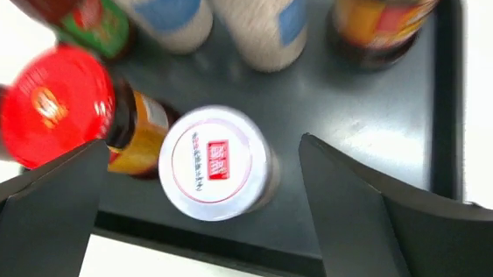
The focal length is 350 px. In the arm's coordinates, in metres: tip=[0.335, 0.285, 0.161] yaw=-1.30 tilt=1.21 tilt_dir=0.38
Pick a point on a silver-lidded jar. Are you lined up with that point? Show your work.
Silver-lidded jar: at (214, 163)
Going straight down, the gripper lands at: (225, 158)
Error right in the picture ~ -0.007 m
Error up in the picture ~ -0.001 m
Picture right, in the arm's axes = (cos(yaw), sin(yaw)) = (cos(-1.30), sin(-1.30)) = (0.267, -0.964)
Picture up, in the arm's axes = (-sin(yaw), cos(yaw)) = (0.964, 0.267)
Move = error right * picture right + error up * picture up = -0.007 * (0.267, -0.964) + (-0.001) * (0.964, 0.267) = (-0.003, 0.006) m
New position = tip + move = (0.335, 0.285) + (-0.003, 0.006) = (0.332, 0.291) m
Distance to move = sqrt((-0.003)**2 + 0.006**2) = 0.007 m
Lined up (within 0.02 m)? 0.007 < 0.02, so yes
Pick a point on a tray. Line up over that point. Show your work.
Tray: at (370, 115)
Going straight down, the gripper lands at: (225, 158)
Error right in the picture ~ 0.090 m
Error up in the picture ~ 0.043 m
Picture right, in the arm's axes = (cos(yaw), sin(yaw)) = (cos(-1.30), sin(-1.30)) = (0.267, -0.964)
Picture up, in the arm's axes = (-sin(yaw), cos(yaw)) = (0.964, 0.267)
Move = error right * picture right + error up * picture up = 0.090 * (0.267, -0.964) + 0.043 * (0.964, 0.267) = (0.065, -0.075) m
New position = tip + move = (0.335, 0.285) + (0.065, -0.075) = (0.400, 0.210) m
Distance to move = sqrt(0.065**2 + (-0.075)**2) = 0.099 m
Lined up before the move (within 0.02 m)? 0.099 >= 0.02, so no
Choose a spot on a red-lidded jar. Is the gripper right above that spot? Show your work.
Red-lidded jar: at (59, 107)
Going straight down, the gripper lands at: (225, 158)
Error right in the picture ~ -0.077 m
Error up in the picture ~ 0.025 m
Picture right, in the arm's axes = (cos(yaw), sin(yaw)) = (cos(-1.30), sin(-1.30)) = (0.267, -0.964)
Picture up, in the arm's axes = (-sin(yaw), cos(yaw)) = (0.964, 0.267)
Move = error right * picture right + error up * picture up = -0.077 * (0.267, -0.964) + 0.025 * (0.964, 0.267) = (0.004, 0.081) m
New position = tip + move = (0.335, 0.285) + (0.004, 0.081) = (0.339, 0.366) m
Distance to move = sqrt(0.004**2 + 0.081**2) = 0.081 m
Lined up (within 0.02 m)? 0.081 >= 0.02, so no
